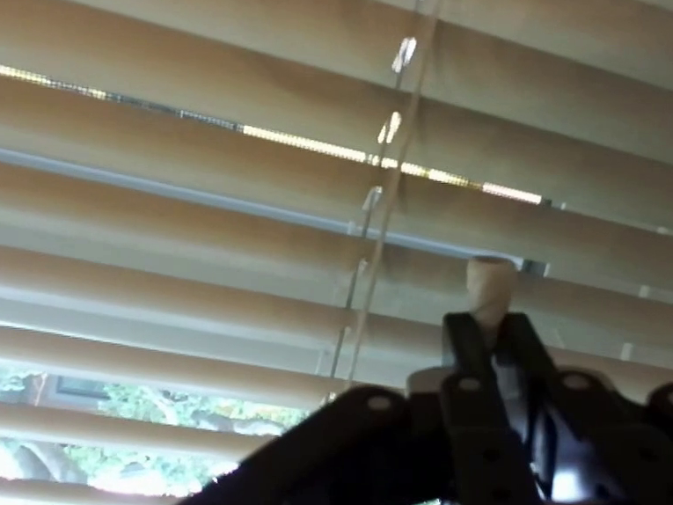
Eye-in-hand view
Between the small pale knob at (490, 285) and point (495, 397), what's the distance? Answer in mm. 56
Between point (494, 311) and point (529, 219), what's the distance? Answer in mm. 29
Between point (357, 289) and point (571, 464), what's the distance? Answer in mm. 81
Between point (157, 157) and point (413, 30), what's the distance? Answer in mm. 72
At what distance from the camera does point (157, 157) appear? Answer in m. 0.169
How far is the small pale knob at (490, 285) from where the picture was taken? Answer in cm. 17.2
